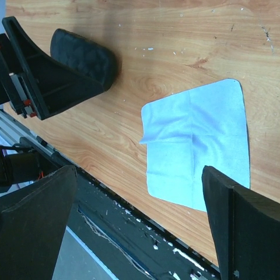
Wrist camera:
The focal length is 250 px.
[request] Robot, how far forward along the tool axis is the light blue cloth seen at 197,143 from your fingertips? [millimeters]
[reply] It's 91mm.
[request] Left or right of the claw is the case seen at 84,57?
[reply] Pretty sure it's left.
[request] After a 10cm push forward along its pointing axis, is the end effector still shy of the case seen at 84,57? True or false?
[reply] true
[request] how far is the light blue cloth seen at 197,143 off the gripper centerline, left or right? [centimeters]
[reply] For the light blue cloth seen at 197,143: 5.9cm to the right.
